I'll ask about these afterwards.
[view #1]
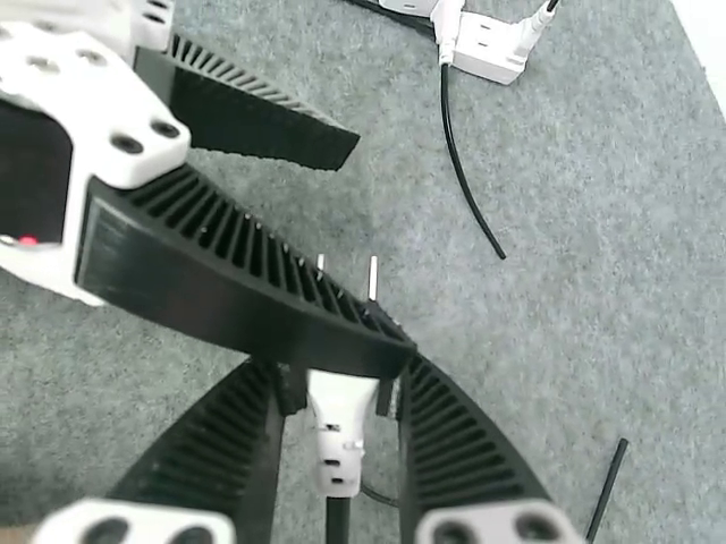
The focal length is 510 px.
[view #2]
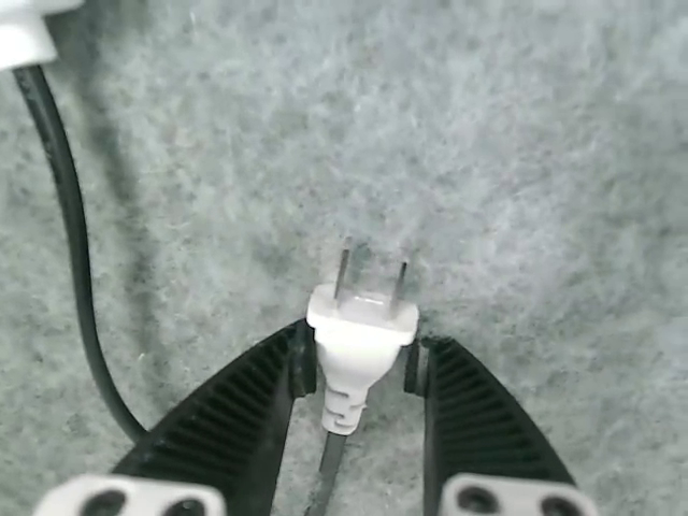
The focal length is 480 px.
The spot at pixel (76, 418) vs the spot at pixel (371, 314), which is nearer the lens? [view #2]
The spot at pixel (371, 314).
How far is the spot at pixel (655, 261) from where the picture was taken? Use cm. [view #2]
11.1 centimetres.
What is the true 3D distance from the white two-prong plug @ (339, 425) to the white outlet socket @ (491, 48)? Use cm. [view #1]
28.2 centimetres.
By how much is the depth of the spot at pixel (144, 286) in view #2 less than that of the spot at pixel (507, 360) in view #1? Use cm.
20.7 centimetres.
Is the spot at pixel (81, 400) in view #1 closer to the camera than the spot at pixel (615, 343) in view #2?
No.
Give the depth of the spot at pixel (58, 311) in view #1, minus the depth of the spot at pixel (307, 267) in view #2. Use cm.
13.0 centimetres.
